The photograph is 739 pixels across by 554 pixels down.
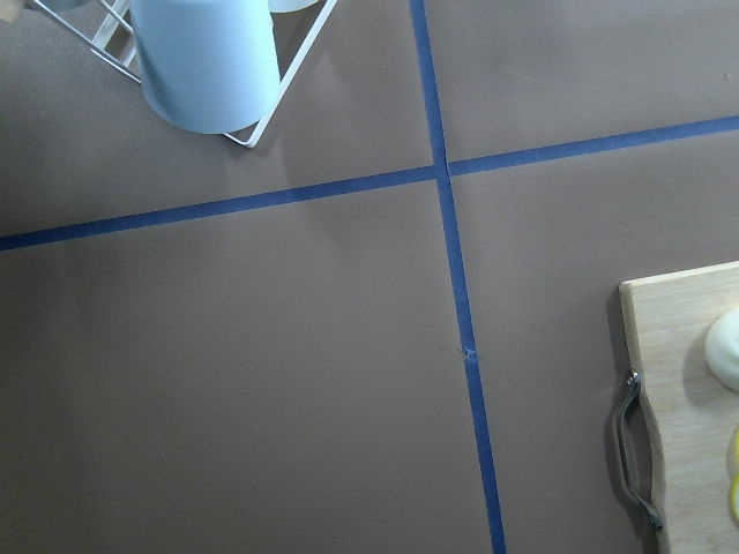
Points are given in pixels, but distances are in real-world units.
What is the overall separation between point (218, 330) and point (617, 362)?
28.9 cm

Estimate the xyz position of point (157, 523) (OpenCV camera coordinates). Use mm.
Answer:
(-159, 182, 401)

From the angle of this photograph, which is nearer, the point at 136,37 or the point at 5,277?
the point at 136,37

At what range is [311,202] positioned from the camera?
387 mm

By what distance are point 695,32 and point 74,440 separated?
21.07 inches

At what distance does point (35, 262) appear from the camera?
39.5 cm

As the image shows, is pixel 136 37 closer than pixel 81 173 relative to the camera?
Yes

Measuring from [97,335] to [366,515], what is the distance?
0.239m

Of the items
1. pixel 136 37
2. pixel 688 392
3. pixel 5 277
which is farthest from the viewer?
pixel 5 277

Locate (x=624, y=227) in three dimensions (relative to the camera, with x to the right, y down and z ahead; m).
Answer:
(0.180, -0.037, 0.380)

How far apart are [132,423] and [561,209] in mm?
350

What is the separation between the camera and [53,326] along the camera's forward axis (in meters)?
0.396

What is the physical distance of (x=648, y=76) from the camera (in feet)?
1.229

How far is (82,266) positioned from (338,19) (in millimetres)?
257

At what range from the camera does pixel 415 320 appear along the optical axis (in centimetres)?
38.8

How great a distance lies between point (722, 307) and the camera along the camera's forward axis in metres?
0.365

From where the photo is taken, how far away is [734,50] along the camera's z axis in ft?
1.220

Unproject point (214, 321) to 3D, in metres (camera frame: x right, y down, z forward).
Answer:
(-0.114, 0.030, 0.393)

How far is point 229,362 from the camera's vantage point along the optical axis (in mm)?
394

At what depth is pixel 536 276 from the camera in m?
0.384

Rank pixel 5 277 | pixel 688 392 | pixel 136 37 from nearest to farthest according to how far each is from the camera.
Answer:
pixel 136 37, pixel 688 392, pixel 5 277

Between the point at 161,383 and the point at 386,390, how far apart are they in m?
0.166
